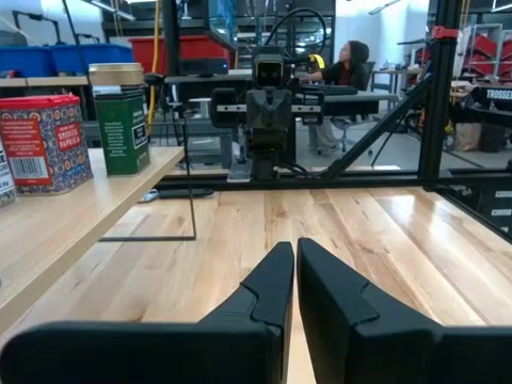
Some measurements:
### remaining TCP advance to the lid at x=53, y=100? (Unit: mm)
Approximately 208 mm.

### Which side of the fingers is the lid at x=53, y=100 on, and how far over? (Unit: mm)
Left by 194 mm.

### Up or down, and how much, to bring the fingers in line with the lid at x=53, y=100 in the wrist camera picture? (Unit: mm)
Up by 31 mm.

